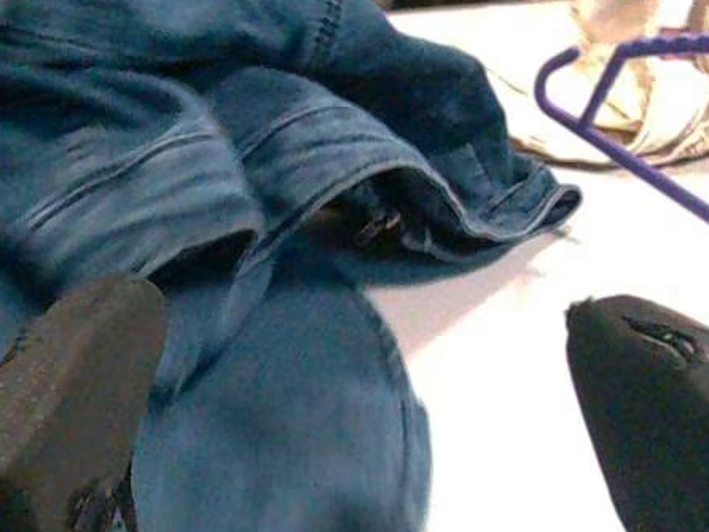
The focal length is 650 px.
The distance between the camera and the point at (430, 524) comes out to 16.8 cm.
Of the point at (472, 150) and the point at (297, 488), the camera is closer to the point at (297, 488).
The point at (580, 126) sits 37.4 cm from the camera.
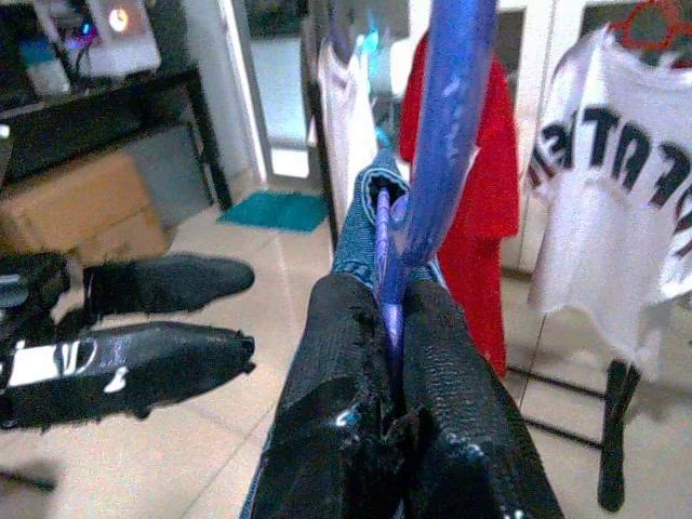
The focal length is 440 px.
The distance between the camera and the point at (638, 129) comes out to 60.4 cm.
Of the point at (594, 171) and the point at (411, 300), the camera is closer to the point at (411, 300).
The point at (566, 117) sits 71.4 cm from the camera.
